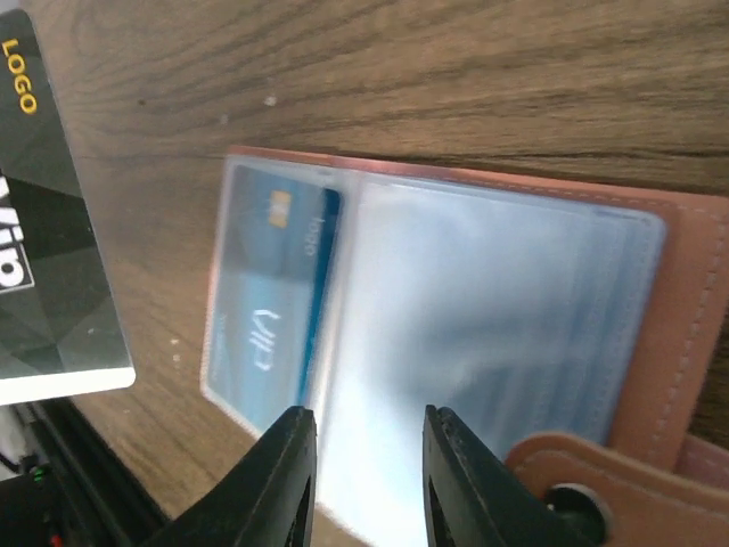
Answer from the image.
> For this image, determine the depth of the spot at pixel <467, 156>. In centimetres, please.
10.9 cm
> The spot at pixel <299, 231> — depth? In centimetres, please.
13.4 cm
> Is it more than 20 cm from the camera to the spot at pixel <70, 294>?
no
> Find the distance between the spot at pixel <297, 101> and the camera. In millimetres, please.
153 mm
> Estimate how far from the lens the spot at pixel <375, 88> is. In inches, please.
5.1 in
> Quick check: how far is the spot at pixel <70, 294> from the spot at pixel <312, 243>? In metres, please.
0.063 m
